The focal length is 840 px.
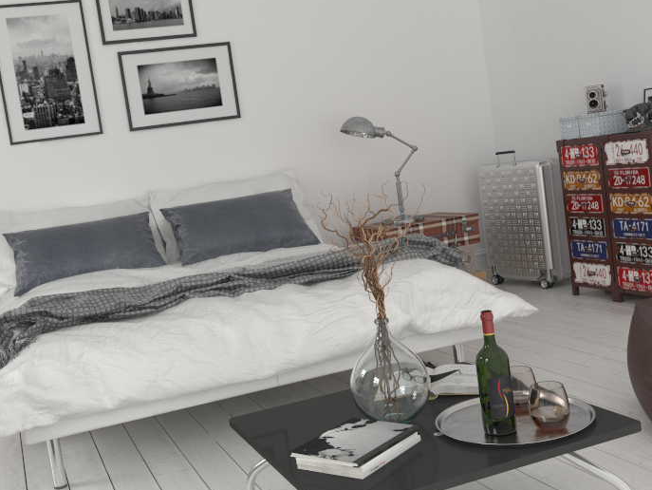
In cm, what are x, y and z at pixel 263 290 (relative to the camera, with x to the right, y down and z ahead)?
(-26, 19, 351)

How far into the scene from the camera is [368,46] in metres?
5.74

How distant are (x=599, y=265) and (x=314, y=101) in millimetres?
2088

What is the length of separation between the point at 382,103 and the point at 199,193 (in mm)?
1517

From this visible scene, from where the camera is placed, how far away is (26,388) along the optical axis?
109 inches

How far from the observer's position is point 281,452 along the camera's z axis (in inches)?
84.6

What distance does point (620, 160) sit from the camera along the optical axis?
4591mm

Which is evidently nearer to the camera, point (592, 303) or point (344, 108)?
point (592, 303)

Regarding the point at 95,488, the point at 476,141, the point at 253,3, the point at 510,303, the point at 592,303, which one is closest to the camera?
the point at 95,488

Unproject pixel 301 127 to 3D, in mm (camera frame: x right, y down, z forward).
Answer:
(-165, -778, 5589)

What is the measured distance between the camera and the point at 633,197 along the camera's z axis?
179 inches

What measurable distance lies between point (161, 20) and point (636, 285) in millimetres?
3196

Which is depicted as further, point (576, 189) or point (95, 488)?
point (576, 189)

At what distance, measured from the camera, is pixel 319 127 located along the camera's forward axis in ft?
18.5

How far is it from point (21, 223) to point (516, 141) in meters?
3.33

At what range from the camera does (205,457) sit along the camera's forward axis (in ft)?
10.2

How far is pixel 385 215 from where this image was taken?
19.2 feet

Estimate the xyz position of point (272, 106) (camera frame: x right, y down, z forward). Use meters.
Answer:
(-0.35, -0.90, 5.51)

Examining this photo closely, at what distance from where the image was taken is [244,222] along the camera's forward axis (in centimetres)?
480

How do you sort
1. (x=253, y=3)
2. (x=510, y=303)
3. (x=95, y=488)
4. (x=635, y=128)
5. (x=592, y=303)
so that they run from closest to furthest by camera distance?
(x=95, y=488), (x=510, y=303), (x=635, y=128), (x=592, y=303), (x=253, y=3)

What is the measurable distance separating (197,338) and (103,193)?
236 cm

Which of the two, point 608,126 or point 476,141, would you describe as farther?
point 476,141

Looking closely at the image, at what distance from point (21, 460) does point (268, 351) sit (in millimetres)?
1165
